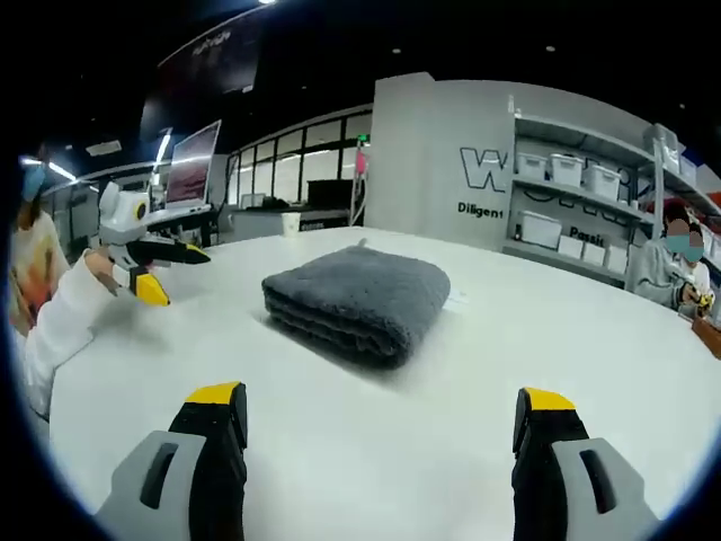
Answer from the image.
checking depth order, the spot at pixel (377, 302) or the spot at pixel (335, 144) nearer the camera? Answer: the spot at pixel (377, 302)
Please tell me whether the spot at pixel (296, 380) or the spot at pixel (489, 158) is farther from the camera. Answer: the spot at pixel (489, 158)
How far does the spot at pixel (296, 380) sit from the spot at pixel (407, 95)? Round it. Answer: 3.1 meters
